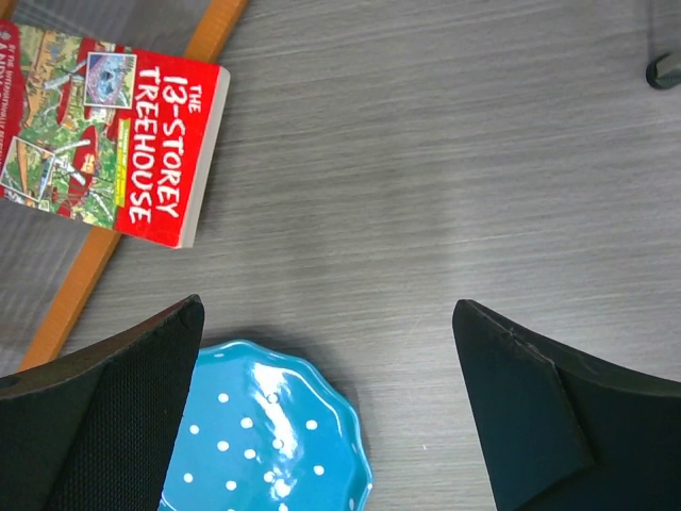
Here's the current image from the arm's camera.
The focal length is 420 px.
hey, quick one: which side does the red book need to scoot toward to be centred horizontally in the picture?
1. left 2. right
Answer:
2
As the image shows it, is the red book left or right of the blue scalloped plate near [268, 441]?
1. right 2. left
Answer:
2
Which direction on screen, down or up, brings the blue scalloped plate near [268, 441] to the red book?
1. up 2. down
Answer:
1
